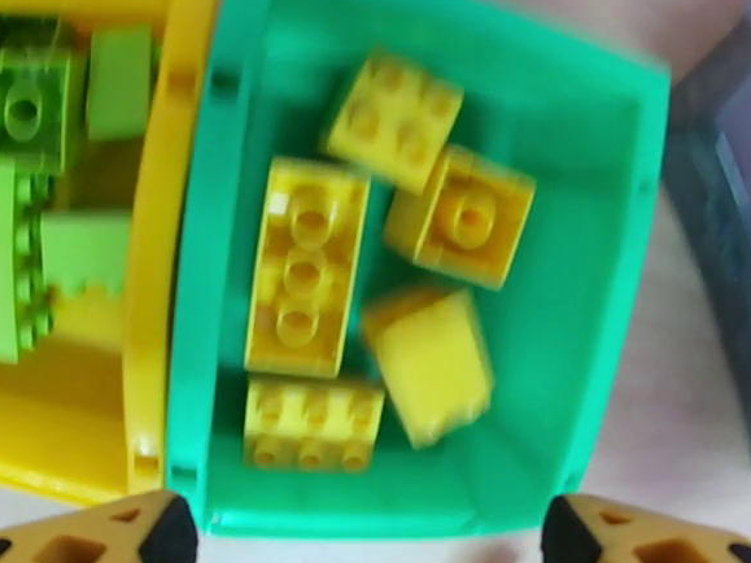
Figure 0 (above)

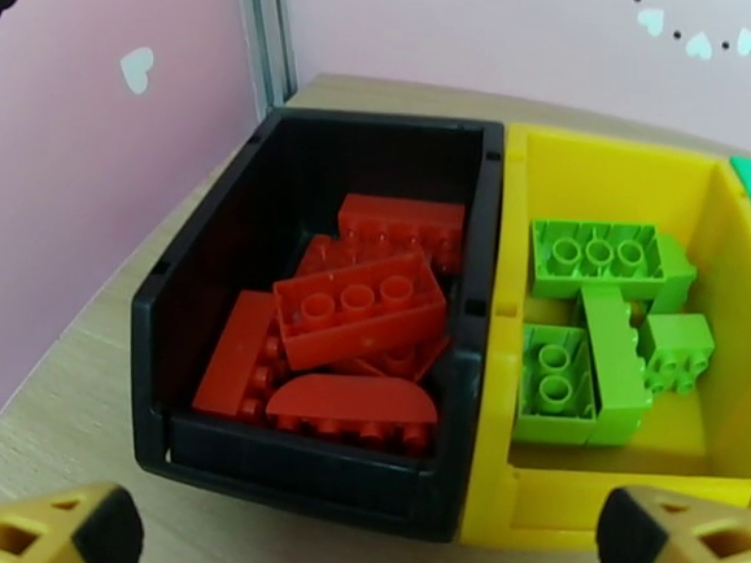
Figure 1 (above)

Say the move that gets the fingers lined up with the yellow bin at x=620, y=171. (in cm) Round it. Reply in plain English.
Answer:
12 cm to the right and 1 cm up to line up with the yellow bin at x=620, y=171.
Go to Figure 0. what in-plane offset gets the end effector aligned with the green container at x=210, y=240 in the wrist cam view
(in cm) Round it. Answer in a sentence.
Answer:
Jog 3 cm to the left and 4 cm up.
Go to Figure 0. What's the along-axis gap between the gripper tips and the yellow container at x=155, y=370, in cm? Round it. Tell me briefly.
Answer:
Approx. 3 cm.
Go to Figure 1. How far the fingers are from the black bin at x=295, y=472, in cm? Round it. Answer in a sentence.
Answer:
It measures 9 cm.
